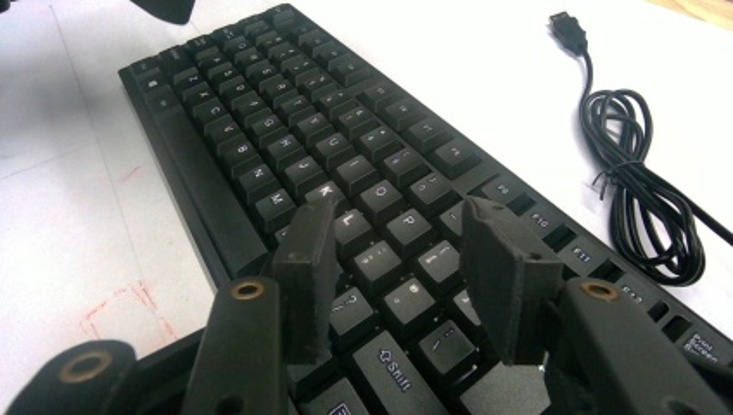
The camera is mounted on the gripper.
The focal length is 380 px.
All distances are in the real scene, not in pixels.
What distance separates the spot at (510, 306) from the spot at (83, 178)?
0.225 m
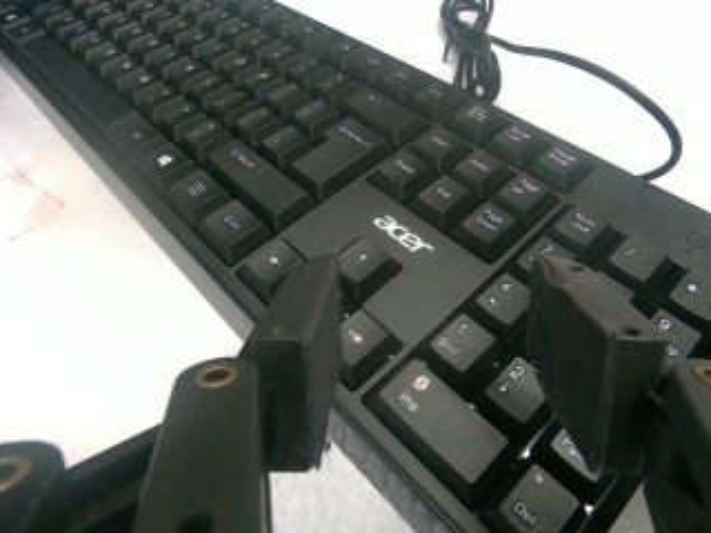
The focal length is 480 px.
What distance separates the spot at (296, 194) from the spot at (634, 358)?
0.127 m
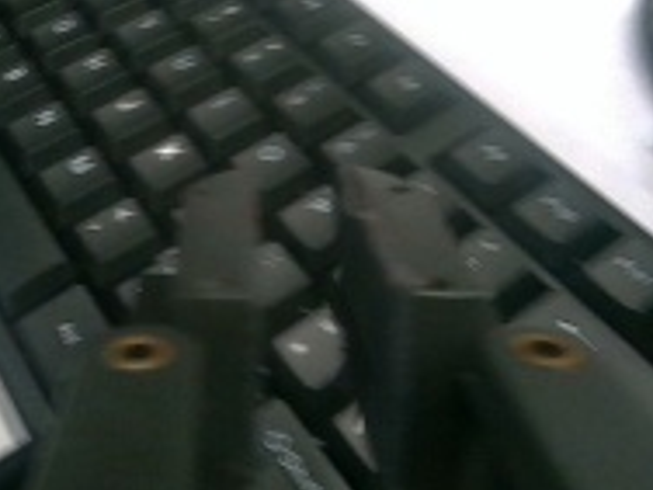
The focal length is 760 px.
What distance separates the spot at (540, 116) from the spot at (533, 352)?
0.151 m
